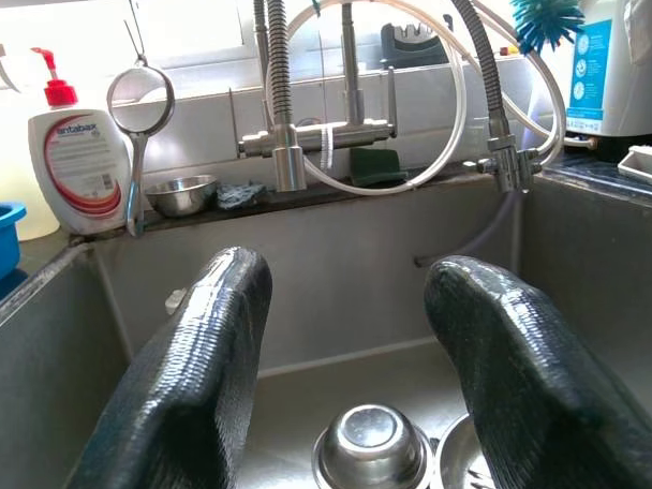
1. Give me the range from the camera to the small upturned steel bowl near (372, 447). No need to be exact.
The camera is 0.41 m from the small upturned steel bowl near (372, 447).
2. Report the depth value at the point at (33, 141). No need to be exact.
0.43 m.
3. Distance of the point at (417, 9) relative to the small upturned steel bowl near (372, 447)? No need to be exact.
Straight line: 0.46 m.
